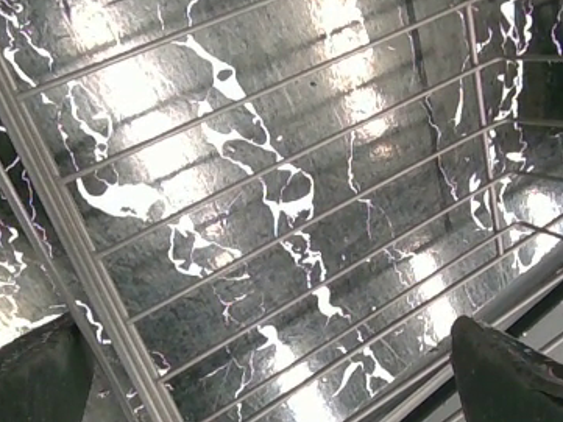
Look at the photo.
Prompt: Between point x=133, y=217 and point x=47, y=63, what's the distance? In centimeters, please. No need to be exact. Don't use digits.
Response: Seven centimetres.

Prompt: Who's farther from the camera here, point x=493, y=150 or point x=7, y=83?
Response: Point x=493, y=150.

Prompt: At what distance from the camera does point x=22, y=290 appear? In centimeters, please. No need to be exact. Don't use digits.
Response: Twenty-three centimetres.

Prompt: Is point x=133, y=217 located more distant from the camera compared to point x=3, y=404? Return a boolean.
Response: True

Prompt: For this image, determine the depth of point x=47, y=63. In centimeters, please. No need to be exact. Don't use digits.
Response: Twenty-two centimetres.

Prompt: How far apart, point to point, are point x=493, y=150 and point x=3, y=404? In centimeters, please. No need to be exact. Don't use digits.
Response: Thirty centimetres.

